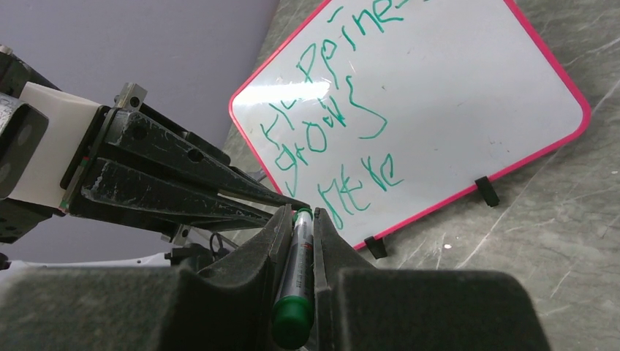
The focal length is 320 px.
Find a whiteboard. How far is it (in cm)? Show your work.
Position in the image: (414, 94)
Endpoints: (262, 166), (532, 27)
Size in pixels = √((532 - 262)² + (166 - 27)²) = 304 px
Actual size ≈ 35.0 cm
Distance from the camera = focal length · actual size / size in pixels = 320 · 35.0 / 304 = 36.8 cm
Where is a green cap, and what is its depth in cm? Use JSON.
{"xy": [293, 316], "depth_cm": 7.4}
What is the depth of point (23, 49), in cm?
54.2
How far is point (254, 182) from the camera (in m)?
0.221
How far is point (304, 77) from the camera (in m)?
0.407
